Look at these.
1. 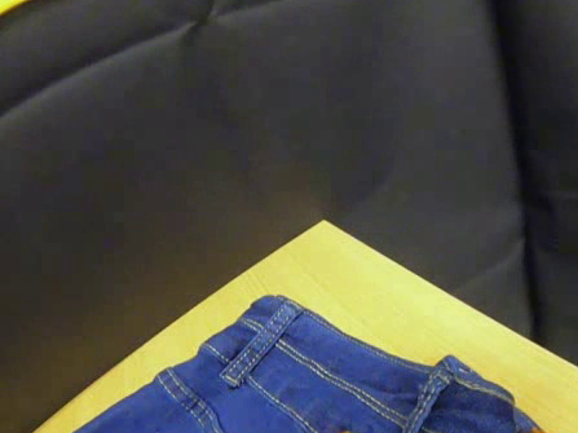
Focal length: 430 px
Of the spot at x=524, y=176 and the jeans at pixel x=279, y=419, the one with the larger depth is the spot at x=524, y=176.
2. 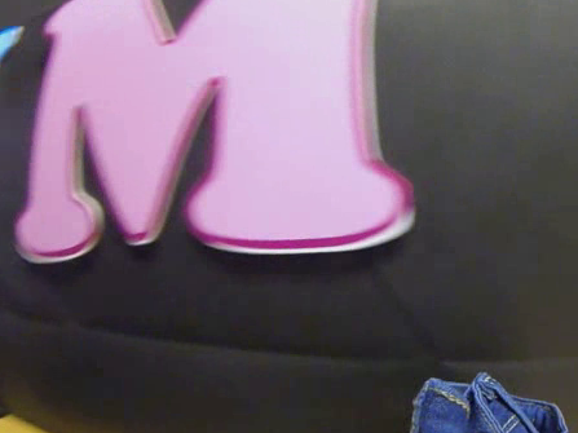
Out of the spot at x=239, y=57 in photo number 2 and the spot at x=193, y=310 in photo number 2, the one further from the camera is the spot at x=193, y=310 in photo number 2.
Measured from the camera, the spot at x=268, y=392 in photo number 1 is 0.170 meters away.
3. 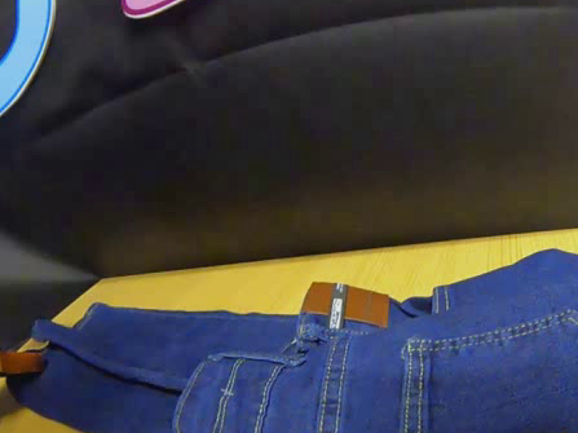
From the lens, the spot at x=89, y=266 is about 0.652 meters away.
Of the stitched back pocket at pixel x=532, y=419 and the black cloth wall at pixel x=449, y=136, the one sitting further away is the black cloth wall.
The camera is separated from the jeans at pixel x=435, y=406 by 0.169 meters.
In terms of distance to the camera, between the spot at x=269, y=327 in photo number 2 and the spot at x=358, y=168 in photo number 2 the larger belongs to the spot at x=269, y=327 in photo number 2.
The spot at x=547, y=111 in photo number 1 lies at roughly 0.328 meters from the camera.
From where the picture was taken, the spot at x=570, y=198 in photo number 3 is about 0.309 meters away.
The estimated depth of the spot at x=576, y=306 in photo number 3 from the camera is 0.183 meters.
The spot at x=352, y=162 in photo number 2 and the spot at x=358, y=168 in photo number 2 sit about 0.008 meters from each other.
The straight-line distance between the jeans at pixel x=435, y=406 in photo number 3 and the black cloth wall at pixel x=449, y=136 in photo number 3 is 0.248 meters.
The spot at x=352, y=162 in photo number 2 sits 0.331 meters from the camera.
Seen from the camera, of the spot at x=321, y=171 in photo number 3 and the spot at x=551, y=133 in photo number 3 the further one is the spot at x=321, y=171 in photo number 3.
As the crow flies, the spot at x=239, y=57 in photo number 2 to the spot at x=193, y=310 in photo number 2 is 0.275 meters.
